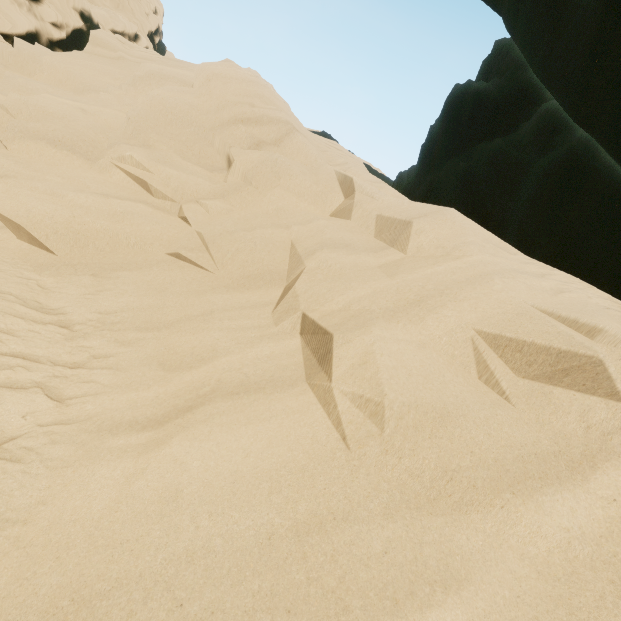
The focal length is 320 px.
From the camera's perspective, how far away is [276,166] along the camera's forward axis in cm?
505

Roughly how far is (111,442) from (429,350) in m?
2.34

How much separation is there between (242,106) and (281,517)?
255 inches

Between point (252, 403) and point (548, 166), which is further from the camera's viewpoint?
point (548, 166)

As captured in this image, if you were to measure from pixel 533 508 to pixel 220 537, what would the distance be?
5.32 feet

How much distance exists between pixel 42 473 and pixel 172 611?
1.32 metres

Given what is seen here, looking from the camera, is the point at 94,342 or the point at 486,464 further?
the point at 94,342

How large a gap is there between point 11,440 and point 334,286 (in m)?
2.72

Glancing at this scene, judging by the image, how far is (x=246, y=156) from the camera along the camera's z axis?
523 cm

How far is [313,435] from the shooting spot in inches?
82.9

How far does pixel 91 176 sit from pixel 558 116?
443 inches

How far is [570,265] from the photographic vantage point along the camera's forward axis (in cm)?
796

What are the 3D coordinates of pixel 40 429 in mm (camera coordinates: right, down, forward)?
(-1969, 866, 2361)

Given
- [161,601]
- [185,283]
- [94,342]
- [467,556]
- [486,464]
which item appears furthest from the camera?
[185,283]

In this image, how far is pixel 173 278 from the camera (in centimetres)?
402

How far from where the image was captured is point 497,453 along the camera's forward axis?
1785 millimetres

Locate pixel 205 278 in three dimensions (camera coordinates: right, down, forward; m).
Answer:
(-1.32, -0.41, 4.05)

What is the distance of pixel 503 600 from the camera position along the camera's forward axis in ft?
4.79

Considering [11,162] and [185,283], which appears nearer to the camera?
[185,283]

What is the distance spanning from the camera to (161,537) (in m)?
1.68

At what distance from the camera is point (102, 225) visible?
13.9 ft

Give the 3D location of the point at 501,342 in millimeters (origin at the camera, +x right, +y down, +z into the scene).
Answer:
(1274, 210, 2122)

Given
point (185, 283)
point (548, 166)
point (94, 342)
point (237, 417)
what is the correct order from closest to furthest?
point (237, 417), point (94, 342), point (185, 283), point (548, 166)
